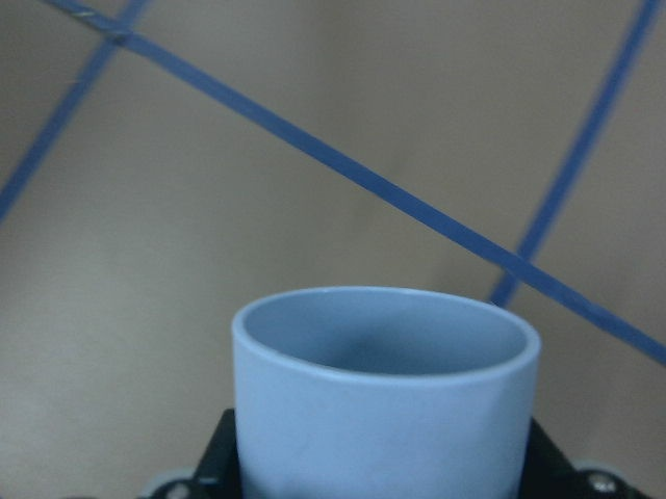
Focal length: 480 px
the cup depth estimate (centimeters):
11.0
